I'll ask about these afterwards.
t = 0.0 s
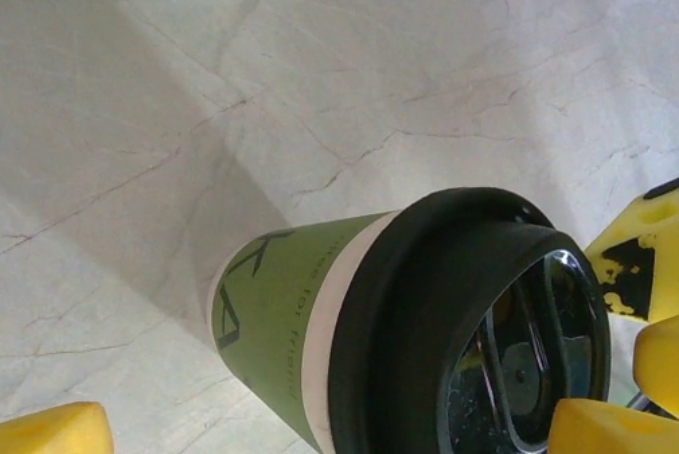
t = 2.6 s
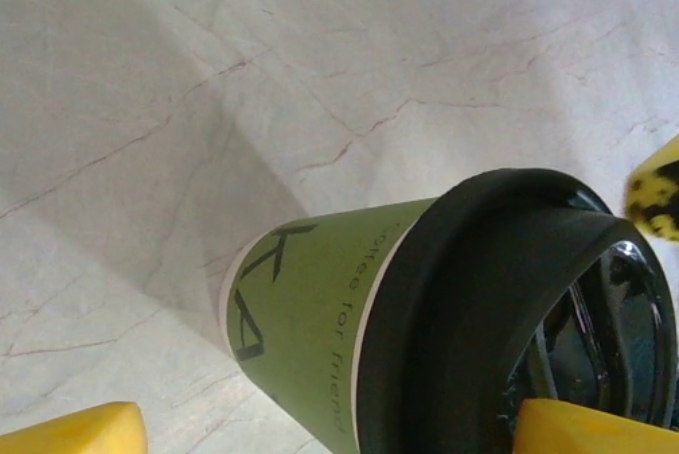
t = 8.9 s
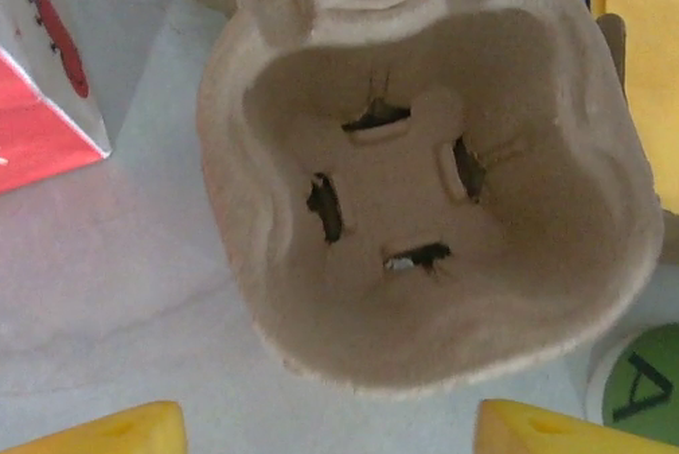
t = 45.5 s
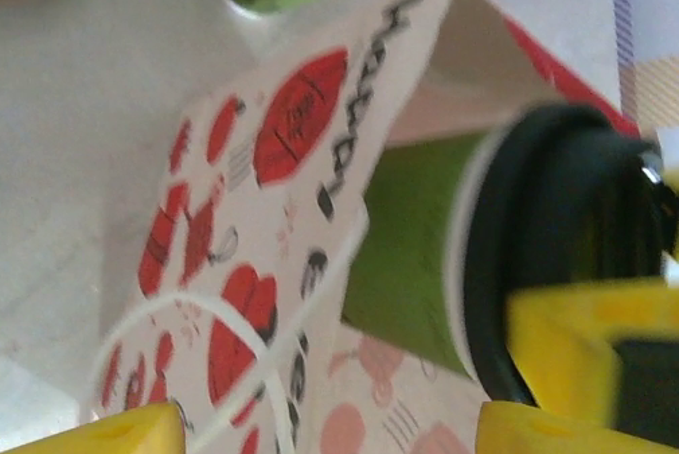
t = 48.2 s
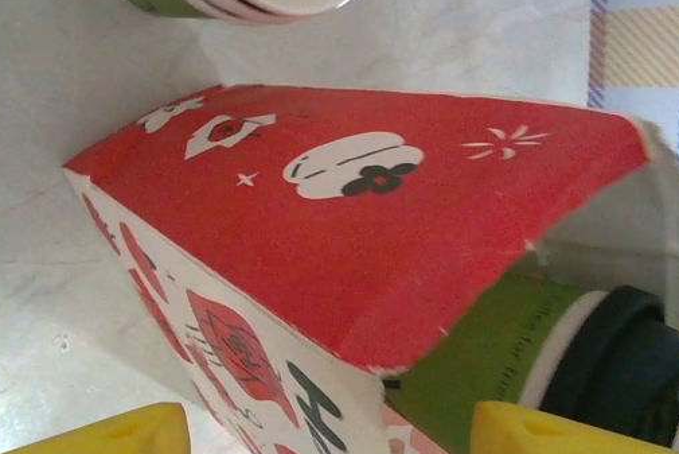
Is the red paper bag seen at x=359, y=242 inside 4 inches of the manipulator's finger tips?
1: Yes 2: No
1
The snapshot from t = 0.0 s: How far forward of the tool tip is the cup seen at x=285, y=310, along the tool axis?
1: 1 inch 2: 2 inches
2
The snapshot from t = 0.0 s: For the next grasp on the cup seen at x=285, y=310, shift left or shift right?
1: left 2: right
1
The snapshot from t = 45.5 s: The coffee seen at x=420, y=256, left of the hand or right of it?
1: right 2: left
1
